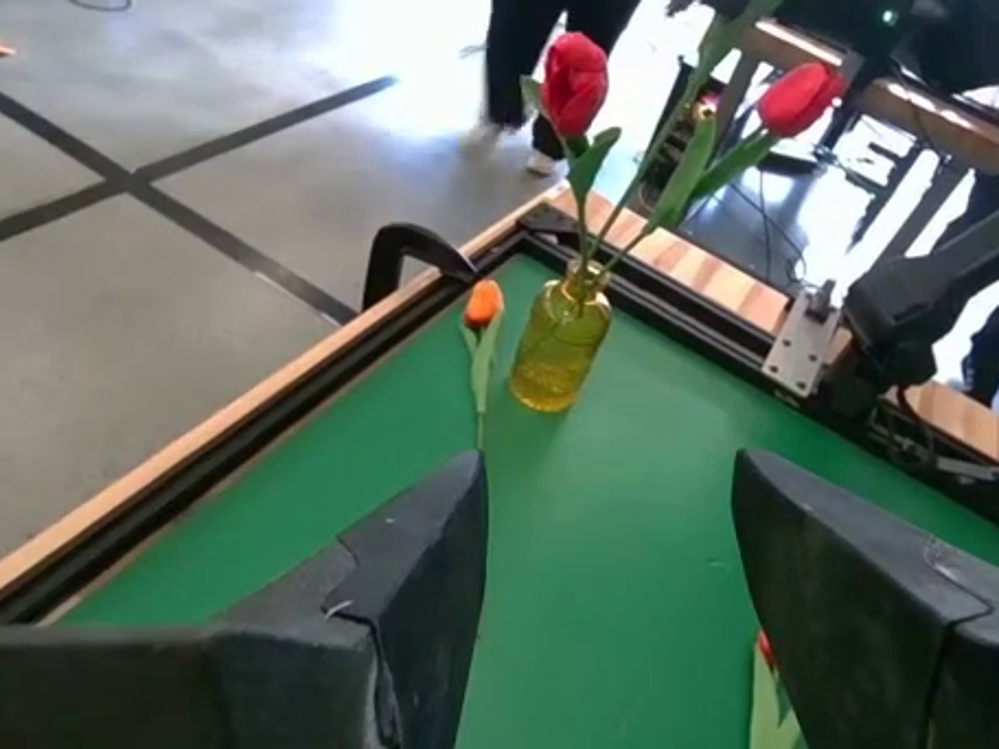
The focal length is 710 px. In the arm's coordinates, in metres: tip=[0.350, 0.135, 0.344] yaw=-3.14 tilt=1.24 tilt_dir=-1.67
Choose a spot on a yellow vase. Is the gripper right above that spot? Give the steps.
Yellow vase: pixel (570, 314)
Spot straight below the gripper: below the picture
Error right in the picture ≈ 0.074 m
Error up in the picture ≈ 0.375 m
Picture right, in the arm's axes = (cos(yaw), sin(yaw)) = (cos(-3.14), sin(-3.14)) = (-1.000, -0.002)
Picture up, in the arm's axes = (-sin(yaw), cos(yaw)) = (0.002, -1.000)
Move = error right × picture right + error up × picture up = 0.074 × (-1.000, -0.002) + 0.375 × (0.002, -1.000) = (-0.073, -0.375) m
Goal = tip + move = (0.350, 0.135) + (-0.073, -0.375) = (0.277, -0.240) m
Length of the move = √((-0.073)² + (-0.375)²) = 0.382 m
Lined up (within 0.02 m)? 0.382 ≥ 0.02, so no
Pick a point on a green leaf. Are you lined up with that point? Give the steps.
Green leaf: pixel (673, 202)
Spot straight below the gripper: below the picture
Error right in the picture ≈ 0.104 m
Error up in the picture ≈ 0.345 m
Picture right, in the arm's axes = (cos(yaw), sin(yaw)) = (cos(-3.14), sin(-3.14)) = (-1.000, -0.002)
Picture up, in the arm's axes = (-sin(yaw), cos(yaw)) = (0.002, -1.000)
Move = error right × picture right + error up × picture up = 0.104 × (-1.000, -0.002) + 0.345 × (0.002, -1.000) = (-0.103, -0.345) m
Goal = tip + move = (0.350, 0.135) + (-0.103, -0.345) = (0.247, -0.210) m
Length of the move = √((-0.103)² + (-0.345)²) = 0.360 m
Lined up (within 0.02 m)? 0.360 ≥ 0.02, so no
